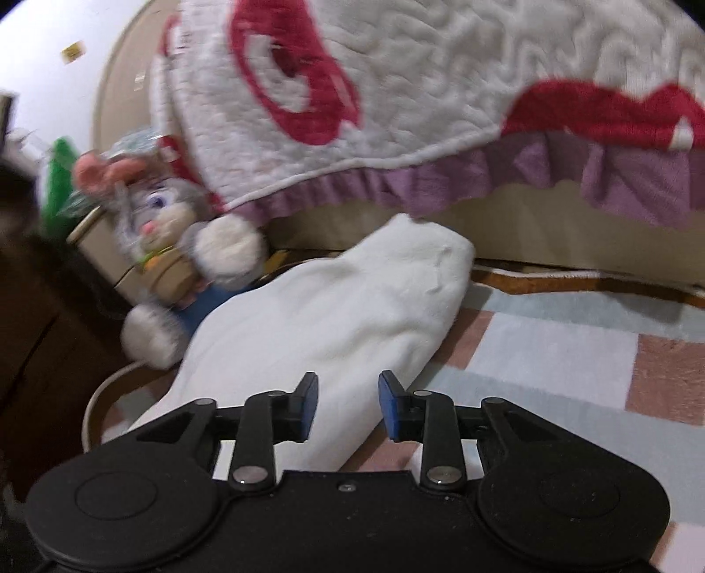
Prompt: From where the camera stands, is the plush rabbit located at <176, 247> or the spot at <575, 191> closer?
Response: spot at <575, 191>

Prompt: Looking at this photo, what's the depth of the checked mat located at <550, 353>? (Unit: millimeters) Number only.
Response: 216

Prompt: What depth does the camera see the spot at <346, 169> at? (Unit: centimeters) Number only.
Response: 35.4

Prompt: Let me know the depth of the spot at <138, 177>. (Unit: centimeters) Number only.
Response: 49.7

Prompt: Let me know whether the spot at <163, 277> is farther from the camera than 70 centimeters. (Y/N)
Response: N

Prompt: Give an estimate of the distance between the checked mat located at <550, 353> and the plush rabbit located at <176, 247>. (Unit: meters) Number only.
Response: 0.553

